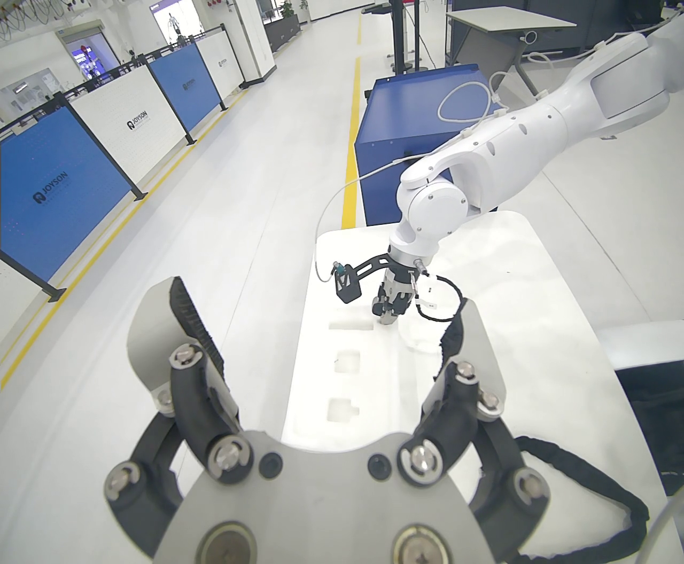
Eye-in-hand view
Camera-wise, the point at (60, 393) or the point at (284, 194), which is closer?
point at (60, 393)
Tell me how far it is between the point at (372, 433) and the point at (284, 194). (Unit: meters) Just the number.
2.12
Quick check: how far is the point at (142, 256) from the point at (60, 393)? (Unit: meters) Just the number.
1.15
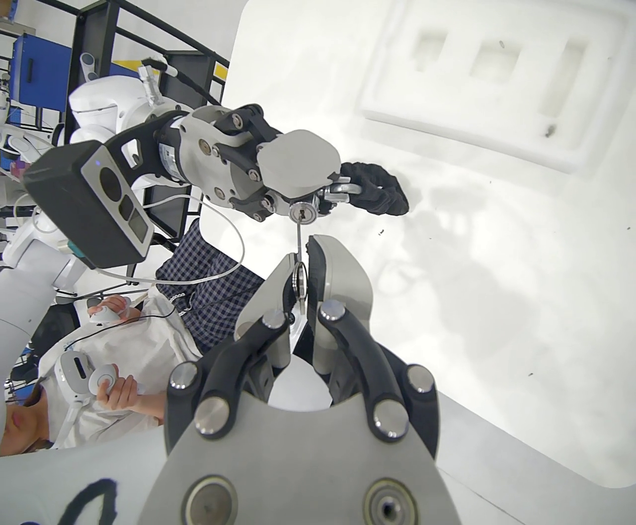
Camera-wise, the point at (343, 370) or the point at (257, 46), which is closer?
point at (343, 370)
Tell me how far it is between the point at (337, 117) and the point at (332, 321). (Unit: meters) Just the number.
0.44
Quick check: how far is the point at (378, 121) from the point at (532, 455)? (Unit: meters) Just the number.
1.32
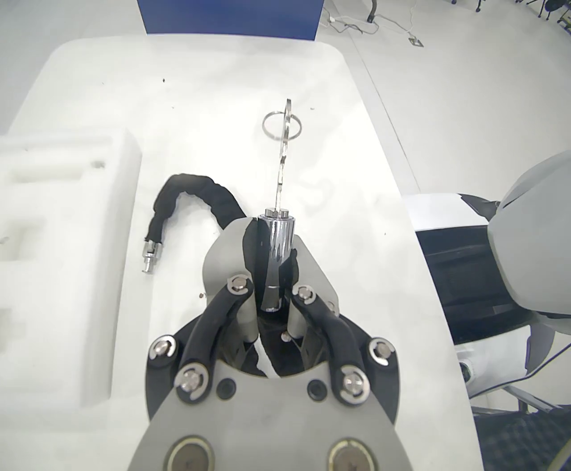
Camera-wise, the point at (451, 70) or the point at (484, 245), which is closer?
point at (484, 245)
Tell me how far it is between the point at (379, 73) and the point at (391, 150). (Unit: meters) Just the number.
0.74
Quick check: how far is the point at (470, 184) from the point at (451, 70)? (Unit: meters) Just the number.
1.25
